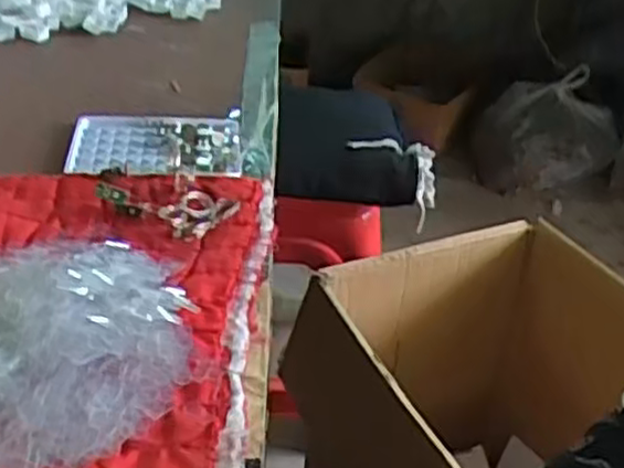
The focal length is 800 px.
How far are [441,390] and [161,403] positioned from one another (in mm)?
732

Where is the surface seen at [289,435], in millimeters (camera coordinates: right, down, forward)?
(-36, 328, 1307)

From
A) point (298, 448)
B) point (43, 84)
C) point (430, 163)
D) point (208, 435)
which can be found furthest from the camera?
point (298, 448)

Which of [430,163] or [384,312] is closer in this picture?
[384,312]

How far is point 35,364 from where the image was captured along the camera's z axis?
1.369 ft

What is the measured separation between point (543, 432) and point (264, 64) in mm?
692

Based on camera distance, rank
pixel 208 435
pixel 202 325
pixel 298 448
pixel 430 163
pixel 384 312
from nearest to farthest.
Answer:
pixel 208 435, pixel 202 325, pixel 384 312, pixel 430 163, pixel 298 448

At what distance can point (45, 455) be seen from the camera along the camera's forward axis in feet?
1.25

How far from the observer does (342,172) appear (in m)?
1.13

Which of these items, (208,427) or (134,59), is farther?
(134,59)

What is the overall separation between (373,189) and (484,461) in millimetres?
425

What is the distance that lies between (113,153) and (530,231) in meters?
0.56

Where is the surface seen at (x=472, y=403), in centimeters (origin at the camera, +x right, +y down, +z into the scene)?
(22.4, 23.7, 111.8)

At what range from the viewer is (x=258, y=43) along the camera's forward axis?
0.85 m

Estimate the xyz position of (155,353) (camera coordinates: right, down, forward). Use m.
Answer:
(-0.086, 0.065, 0.441)

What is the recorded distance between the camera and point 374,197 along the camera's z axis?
3.870ft

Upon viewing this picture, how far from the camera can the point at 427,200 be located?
3.656 feet

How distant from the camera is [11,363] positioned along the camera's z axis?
41.7cm

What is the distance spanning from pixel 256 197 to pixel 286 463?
80.3 centimetres

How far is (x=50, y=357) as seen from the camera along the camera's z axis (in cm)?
42.1

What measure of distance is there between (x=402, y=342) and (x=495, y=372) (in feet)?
0.53

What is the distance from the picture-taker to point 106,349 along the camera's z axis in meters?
0.43

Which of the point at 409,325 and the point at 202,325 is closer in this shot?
the point at 202,325
